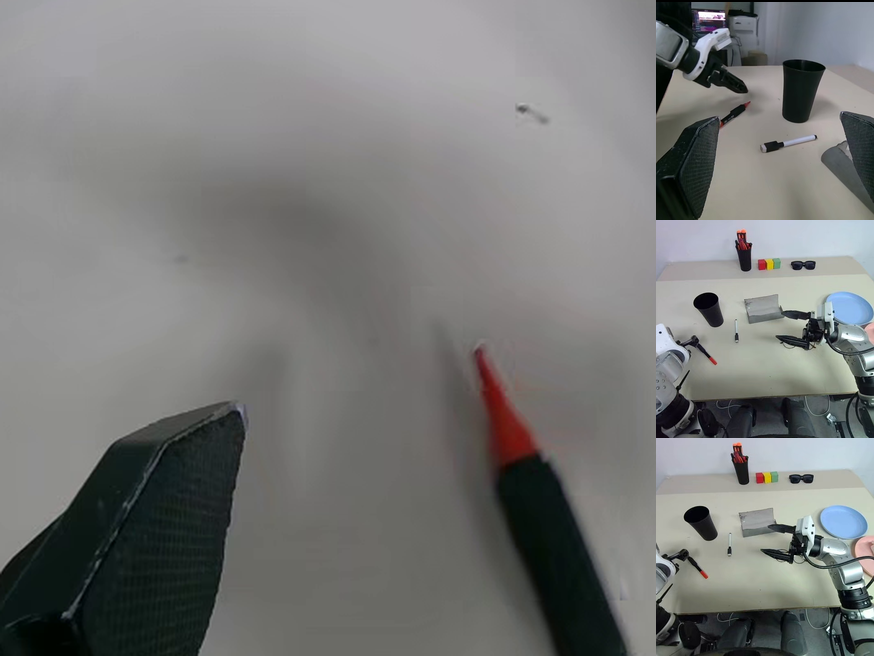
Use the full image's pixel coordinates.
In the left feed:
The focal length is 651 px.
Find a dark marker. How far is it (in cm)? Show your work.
Location: (550, 545)
Edges: (525, 569), (586, 546)
Size in pixels = √((586 − 525)² + (569 − 546)²) = 65 px
True size ≈ 1.4 cm
Depth = focal length × true size / size in pixels = 651 × 1.4 / 65 = 14.0 cm
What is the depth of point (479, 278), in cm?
16.1
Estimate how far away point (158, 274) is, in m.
0.149
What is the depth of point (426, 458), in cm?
14.2
